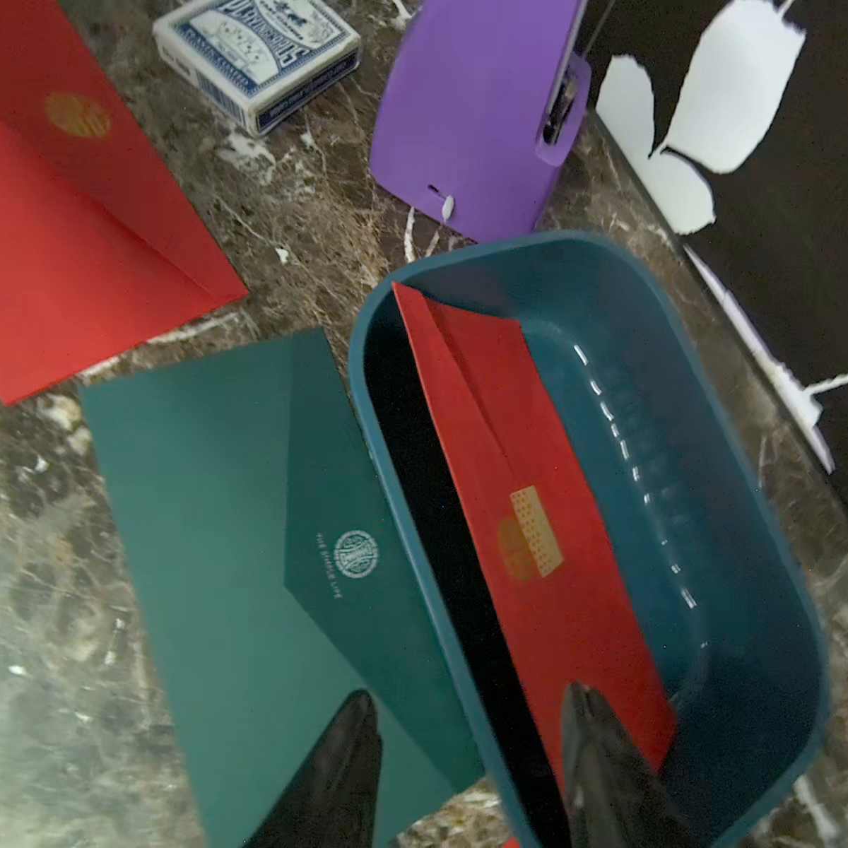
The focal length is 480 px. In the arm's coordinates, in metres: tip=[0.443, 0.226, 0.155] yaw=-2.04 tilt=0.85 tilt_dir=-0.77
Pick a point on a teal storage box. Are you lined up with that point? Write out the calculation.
Teal storage box: pixel (711, 575)
Where the gripper would land if it went straight down: (373, 654)
Offset right in the picture ≈ 0.171 m
Offset up in the picture ≈ 0.035 m
Picture right, in the arm's axes = (cos(yaw), sin(yaw)) = (cos(-2.04), sin(-2.04)) = (-0.452, -0.892)
Picture up, in the arm's axes = (-sin(yaw), cos(yaw)) = (0.892, -0.452)
Move = offset right * picture right + offset up * picture up = 0.171 * (-0.452, -0.892) + 0.035 * (0.892, -0.452) = (-0.046, -0.168) m
New position = tip + move = (0.443, 0.226) + (-0.046, -0.168) = (0.397, 0.058) m
Distance to move = sqrt((-0.046)^2 + (-0.168)^2) = 0.174 m
Lined up (within 0.02 m)? 0.174 >= 0.02, so no
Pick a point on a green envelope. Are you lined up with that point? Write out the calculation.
Green envelope: pixel (283, 610)
Where the gripper would land if it went straight down: (373, 654)
Offset right in the picture ≈ -0.041 m
Offset up in the picture ≈ 0.017 m
Picture right, in the arm's axes = (cos(yaw), sin(yaw)) = (cos(-2.04), sin(-2.04)) = (-0.452, -0.892)
Picture up, in the arm's axes = (-sin(yaw), cos(yaw)) = (0.892, -0.452)
Move = offset right * picture right + offset up * picture up = -0.041 * (-0.452, -0.892) + 0.017 * (0.892, -0.452) = (0.034, 0.029) m
New position = tip + move = (0.443, 0.226) + (0.034, 0.029) = (0.477, 0.255) m
Distance to move = sqrt(0.034^2 + 0.029^2) = 0.045 m
Lined up (within 0.02 m)? 0.045 >= 0.02, so no
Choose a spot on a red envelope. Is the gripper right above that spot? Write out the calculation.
Red envelope: pixel (43, 216)
Where the gripper would land if it went straight down: (373, 654)
Offset right in the picture ≈ -0.169 m
Offset up in the picture ≈ 0.181 m
Picture right, in the arm's axes = (cos(yaw), sin(yaw)) = (cos(-2.04), sin(-2.04)) = (-0.452, -0.892)
Picture up, in the arm's axes = (-sin(yaw), cos(yaw)) = (0.892, -0.452)
Move = offset right * picture right + offset up * picture up = -0.169 * (-0.452, -0.892) + 0.181 * (0.892, -0.452) = (0.238, 0.069) m
New position = tip + move = (0.443, 0.226) + (0.238, 0.069) = (0.681, 0.295) m
Distance to move = sqrt(0.238^2 + 0.069^2) = 0.248 m
Lined up (within 0.02 m)? 0.248 >= 0.02, so no
